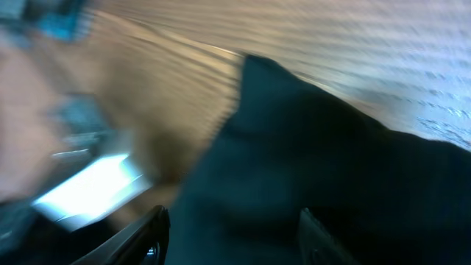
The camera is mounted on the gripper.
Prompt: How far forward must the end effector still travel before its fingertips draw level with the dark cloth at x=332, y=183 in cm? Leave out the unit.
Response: 4.2

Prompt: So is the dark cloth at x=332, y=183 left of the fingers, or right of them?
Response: right

